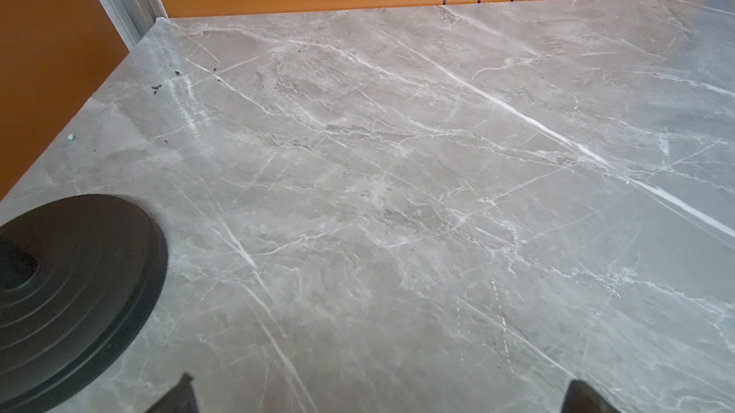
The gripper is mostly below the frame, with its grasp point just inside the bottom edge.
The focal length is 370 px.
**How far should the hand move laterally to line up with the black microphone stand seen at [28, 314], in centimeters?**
16.3 centimeters left

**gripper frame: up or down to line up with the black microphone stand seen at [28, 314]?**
down

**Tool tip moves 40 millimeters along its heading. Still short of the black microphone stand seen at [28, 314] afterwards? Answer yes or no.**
yes

